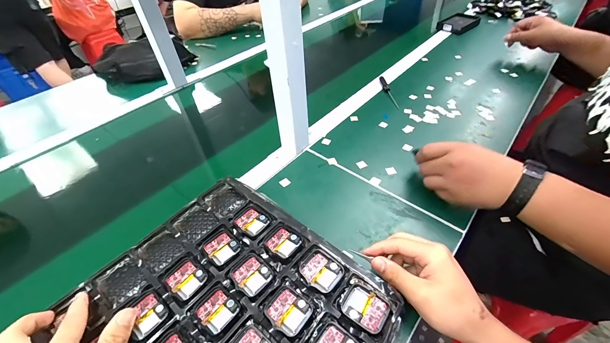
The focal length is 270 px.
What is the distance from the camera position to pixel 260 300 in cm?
27.4

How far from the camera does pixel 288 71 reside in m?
0.40

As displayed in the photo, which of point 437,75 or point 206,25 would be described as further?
point 206,25

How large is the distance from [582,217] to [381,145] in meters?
0.30

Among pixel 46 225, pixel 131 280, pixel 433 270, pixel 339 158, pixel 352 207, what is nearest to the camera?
pixel 433 270

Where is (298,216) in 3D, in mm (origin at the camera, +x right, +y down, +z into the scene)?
(-10, 73, 433)

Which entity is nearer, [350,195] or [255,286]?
[255,286]

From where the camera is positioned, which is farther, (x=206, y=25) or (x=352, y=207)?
(x=206, y=25)

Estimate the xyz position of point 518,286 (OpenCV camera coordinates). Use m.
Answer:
(0.415, 0.222, 0.525)

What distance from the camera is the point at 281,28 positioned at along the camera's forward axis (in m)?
0.36

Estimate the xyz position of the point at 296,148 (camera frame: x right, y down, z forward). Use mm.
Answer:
(-16, -43, 507)

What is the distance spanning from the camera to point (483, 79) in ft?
2.24

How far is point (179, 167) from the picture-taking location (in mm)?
1010

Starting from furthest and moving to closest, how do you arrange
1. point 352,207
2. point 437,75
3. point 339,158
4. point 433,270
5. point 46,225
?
point 46,225 > point 437,75 > point 339,158 > point 352,207 > point 433,270

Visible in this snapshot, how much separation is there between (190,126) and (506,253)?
33.56 inches

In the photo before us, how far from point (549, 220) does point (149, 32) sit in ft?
2.76

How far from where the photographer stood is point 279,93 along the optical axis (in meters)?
0.44

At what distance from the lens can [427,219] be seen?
40.9 centimetres

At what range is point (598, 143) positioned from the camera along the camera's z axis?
41.2 centimetres

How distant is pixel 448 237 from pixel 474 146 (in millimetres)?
134

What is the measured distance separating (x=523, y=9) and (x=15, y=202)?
1958mm

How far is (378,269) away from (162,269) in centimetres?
24.8

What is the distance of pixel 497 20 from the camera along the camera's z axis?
99.1cm
